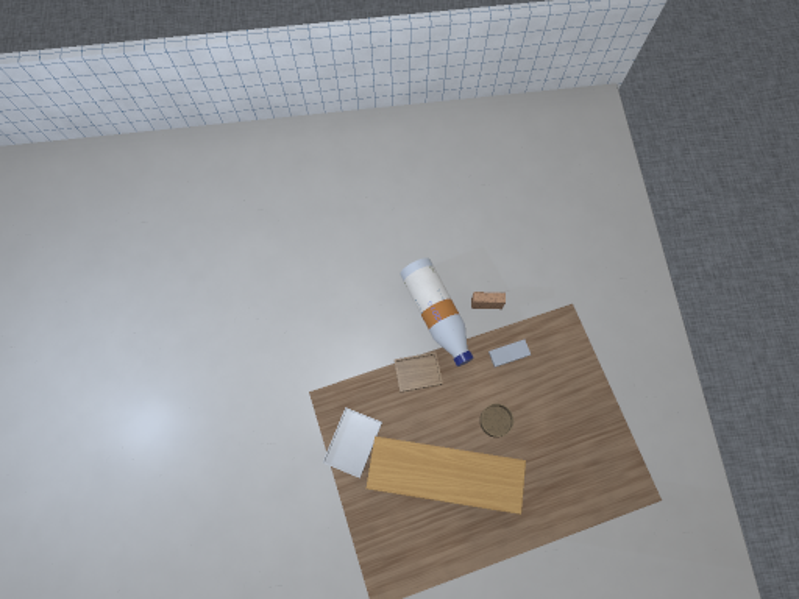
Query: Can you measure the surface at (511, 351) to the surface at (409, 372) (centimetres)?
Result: 16.7 centimeters
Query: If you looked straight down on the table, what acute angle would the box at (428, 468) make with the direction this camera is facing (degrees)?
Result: 81°
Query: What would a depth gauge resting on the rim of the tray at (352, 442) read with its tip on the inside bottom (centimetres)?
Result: 0.8 centimeters
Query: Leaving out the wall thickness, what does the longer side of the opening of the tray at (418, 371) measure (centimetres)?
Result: 6.3 centimeters
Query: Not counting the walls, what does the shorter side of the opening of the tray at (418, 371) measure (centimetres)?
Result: 4.7 centimeters
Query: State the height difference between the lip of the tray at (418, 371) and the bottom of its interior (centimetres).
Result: 0.8 centimeters
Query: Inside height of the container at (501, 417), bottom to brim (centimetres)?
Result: 1.6 centimeters
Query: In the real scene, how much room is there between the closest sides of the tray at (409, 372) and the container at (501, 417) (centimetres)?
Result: 7.5 centimeters
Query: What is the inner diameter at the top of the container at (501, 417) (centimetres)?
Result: 4.7 centimeters
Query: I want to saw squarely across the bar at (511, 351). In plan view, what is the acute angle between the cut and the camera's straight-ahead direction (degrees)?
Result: 19°
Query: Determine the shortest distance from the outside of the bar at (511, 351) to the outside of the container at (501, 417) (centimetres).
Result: 6.1 centimeters
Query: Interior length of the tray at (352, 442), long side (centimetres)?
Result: 8.7 centimeters
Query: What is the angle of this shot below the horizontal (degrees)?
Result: 72°
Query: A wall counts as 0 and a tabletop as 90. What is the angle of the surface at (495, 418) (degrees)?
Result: 90°
